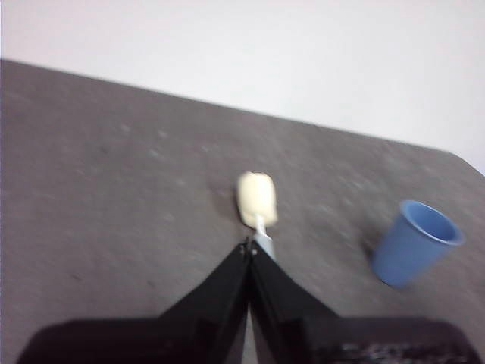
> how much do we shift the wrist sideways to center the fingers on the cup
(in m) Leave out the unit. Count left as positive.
-0.220
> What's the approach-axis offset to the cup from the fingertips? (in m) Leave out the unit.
0.273
